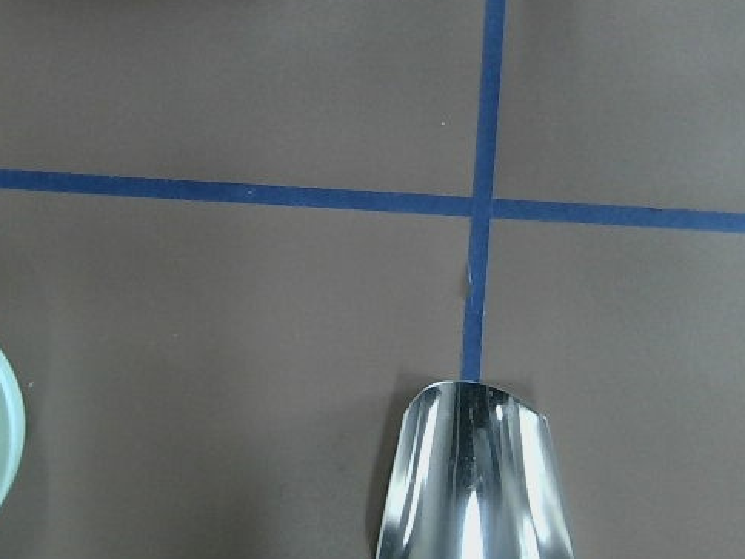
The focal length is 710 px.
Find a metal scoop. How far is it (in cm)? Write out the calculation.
Pixel: (476, 548)
Opposite edges: (379, 530), (567, 530)
Size in pixels = 567 − 379 = 188 px
True size ≈ 9.1 cm
Distance = focal length × true size ÷ size in pixels = 710 × 9.1 ÷ 188 = 34.4 cm
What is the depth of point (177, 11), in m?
0.360
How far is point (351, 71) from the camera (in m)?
0.360
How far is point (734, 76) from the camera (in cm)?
35.7
